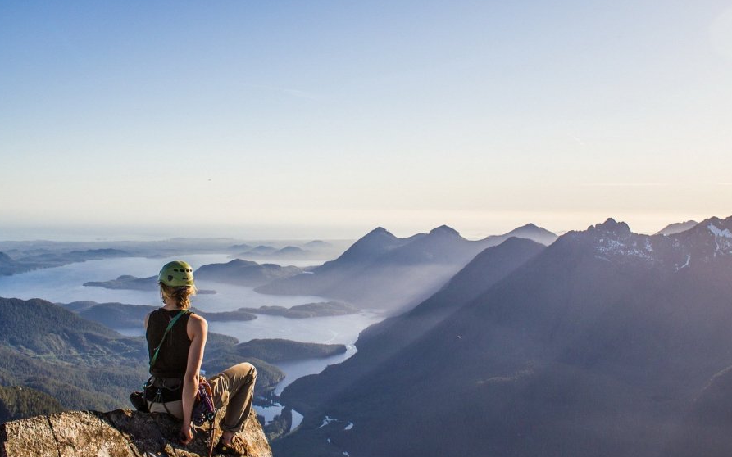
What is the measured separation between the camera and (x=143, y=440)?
979cm

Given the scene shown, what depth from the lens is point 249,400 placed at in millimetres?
11719

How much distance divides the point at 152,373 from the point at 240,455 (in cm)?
252

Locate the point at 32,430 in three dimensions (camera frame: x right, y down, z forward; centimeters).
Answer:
(-531, 321, 857)

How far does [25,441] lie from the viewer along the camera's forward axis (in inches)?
327

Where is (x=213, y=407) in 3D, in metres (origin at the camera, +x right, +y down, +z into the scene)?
(-2.95, 3.43, 10.43)

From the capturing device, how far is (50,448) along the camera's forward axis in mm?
8558

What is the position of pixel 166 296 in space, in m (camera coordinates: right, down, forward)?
(-3.72, 1.28, 10.01)

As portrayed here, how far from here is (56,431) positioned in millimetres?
8824

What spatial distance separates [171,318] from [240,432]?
3.53 m

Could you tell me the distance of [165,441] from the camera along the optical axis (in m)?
10.1

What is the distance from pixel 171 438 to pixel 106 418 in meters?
1.26

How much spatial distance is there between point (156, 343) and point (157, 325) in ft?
1.08

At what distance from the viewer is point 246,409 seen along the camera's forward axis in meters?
11.5

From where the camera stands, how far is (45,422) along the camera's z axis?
8.87 meters

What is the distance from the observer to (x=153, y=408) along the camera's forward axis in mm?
10440
